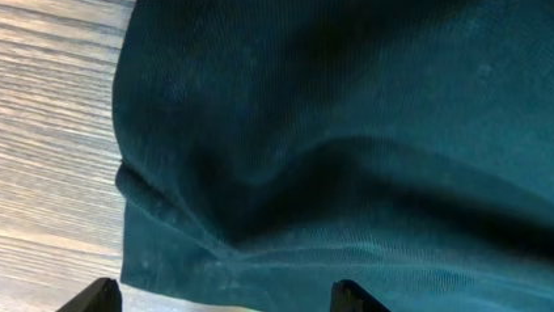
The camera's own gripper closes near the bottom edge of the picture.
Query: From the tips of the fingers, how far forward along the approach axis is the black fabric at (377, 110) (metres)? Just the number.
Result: 0.032
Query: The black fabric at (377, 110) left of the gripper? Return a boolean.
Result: false
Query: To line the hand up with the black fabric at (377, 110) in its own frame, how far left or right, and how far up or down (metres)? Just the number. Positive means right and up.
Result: [0.040, 0.033]
